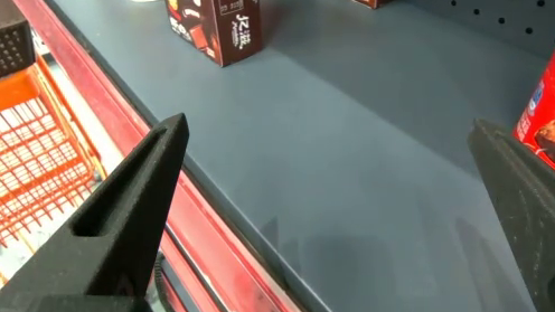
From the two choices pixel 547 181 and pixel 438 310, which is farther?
pixel 438 310

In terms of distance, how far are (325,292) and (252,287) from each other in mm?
45

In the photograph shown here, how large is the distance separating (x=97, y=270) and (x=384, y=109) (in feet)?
0.814

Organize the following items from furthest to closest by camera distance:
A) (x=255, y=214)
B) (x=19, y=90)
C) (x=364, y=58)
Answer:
(x=19, y=90)
(x=364, y=58)
(x=255, y=214)

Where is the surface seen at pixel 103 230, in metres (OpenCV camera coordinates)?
(-0.038, 0.016, 0.086)

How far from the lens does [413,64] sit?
0.322 m

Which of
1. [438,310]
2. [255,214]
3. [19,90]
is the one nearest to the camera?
[438,310]

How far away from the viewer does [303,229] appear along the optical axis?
0.719ft

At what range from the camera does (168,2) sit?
35.0cm

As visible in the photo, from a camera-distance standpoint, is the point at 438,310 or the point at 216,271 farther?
the point at 216,271

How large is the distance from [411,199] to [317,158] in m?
0.068

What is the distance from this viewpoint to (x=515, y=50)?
0.323m

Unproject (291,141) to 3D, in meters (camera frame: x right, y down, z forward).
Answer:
(0.011, -0.011, 0.269)

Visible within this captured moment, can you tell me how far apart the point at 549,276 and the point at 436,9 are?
14.67 inches

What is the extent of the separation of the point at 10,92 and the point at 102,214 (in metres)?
0.596

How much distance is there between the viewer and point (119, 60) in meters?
0.348

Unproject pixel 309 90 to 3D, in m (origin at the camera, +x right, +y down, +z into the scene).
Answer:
(0.027, -0.055, 0.306)

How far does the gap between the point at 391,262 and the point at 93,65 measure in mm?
296

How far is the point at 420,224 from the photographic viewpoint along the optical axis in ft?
0.705

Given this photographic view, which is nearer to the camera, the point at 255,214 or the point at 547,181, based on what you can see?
the point at 547,181

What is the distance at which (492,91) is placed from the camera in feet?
0.946

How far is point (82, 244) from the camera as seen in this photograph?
78mm

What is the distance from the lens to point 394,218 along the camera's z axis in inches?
8.63
